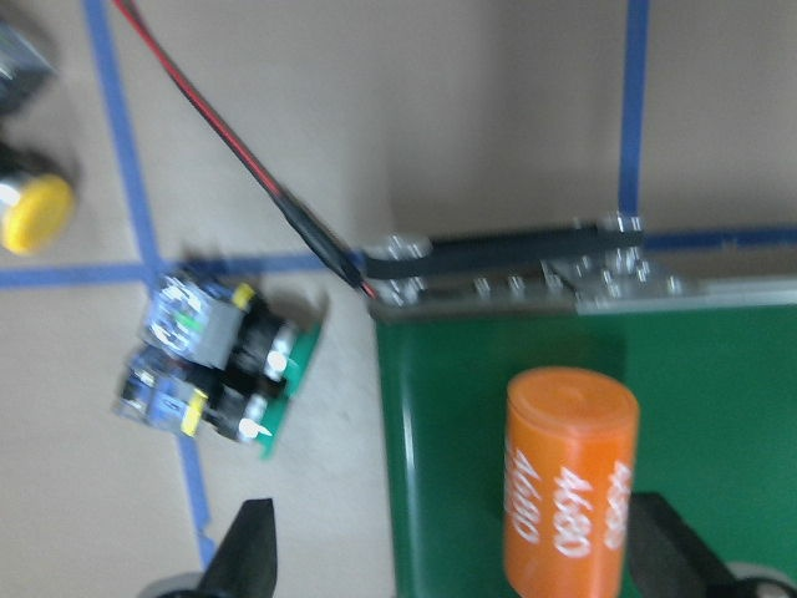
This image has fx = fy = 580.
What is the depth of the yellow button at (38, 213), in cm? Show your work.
Physical size ≈ 4.1 cm
Edge pixels: (14, 251), (61, 180)
Size in the image = sqrt((61 - 14)^2 + (251 - 180)^2) = 85 px
Depth = focal length * physical size / size in the image = 580 * 4.1 / 85 = 28.0 cm
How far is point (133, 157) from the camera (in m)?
0.28
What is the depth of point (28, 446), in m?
0.33
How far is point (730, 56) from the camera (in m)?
0.28
